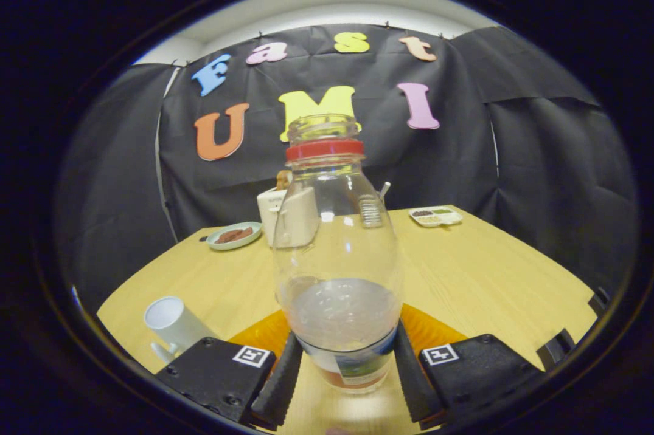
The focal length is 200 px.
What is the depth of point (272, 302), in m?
0.29
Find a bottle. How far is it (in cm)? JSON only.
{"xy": [336, 250], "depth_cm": 8.1}
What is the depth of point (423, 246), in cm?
42.2
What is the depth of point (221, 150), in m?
0.75
